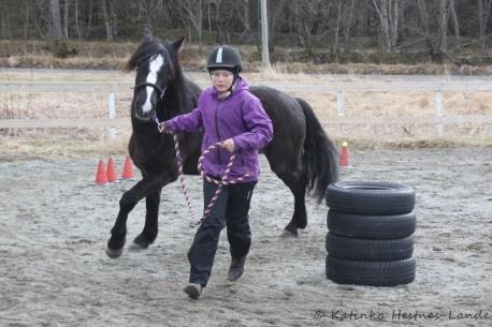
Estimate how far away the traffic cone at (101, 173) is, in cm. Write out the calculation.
Edges: (101, 159), (101, 184)
Real size ~ 36.6 cm
Size in pixels = 184 - 159 = 25 px
Focal length ~ 740 px
Depth = focal length * real size / size in pixels = 740 * 36.6 / 25 = 1083.4 cm
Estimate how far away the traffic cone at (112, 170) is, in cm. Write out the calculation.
Edges: (110, 155), (112, 182)
Real size ~ 39.4 cm
Size in pixels = sqrt((112 - 110)**2 + (182 - 155)**2) = 27 px
Depth = focal length * real size / size in pixels = 740 * 39.4 / 27 = 1079.9 cm
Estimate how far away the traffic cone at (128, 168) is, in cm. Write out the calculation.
Edges: (127, 155), (127, 179)
Real size ~ 34.8 cm
Size in pixels = 179 - 155 = 24 px
Depth = focal length * real size / size in pixels = 740 * 34.8 / 24 = 1073.0 cm
